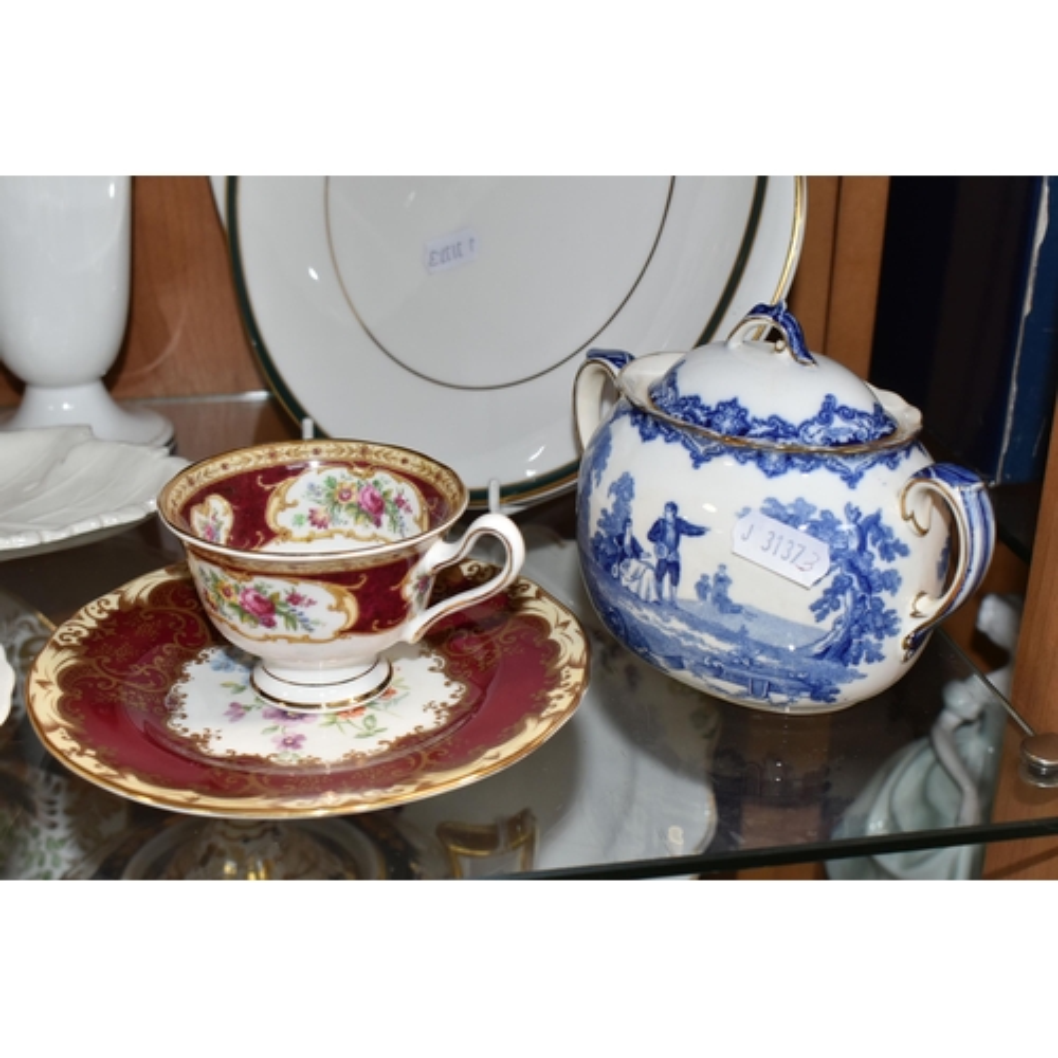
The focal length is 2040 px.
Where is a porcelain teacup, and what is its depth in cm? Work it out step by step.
Pixel: (324, 559)
Edges: (185, 551), (519, 568)
Apparent size = √((519 - 185)² + (568 - 551)²) = 334 px
Physical size ≈ 9.4 cm
Distance = focal length × physical size / apparent size = 2040 × 9.4 / 334 = 57.4 cm
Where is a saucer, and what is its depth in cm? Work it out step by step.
Pixel: (286, 762)
Edges: (32, 716), (582, 690)
Apparent size = √((582 - 32)² + (716 - 690)²) = 551 px
Physical size ≈ 15.3 cm
Distance = focal length × physical size / apparent size = 2040 × 15.3 / 551 = 56.6 cm
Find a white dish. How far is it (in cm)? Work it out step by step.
Pixel: (489, 299)
Edges: (248, 329), (798, 257)
Apparent size = √((798 - 248)² + (329 - 257)²) = 555 px
Physical size ≈ 19.4 cm
Distance = focal length × physical size / apparent size = 2040 × 19.4 / 555 = 71.3 cm
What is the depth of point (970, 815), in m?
0.554
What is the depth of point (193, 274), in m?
0.768
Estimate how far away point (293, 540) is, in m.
0.607
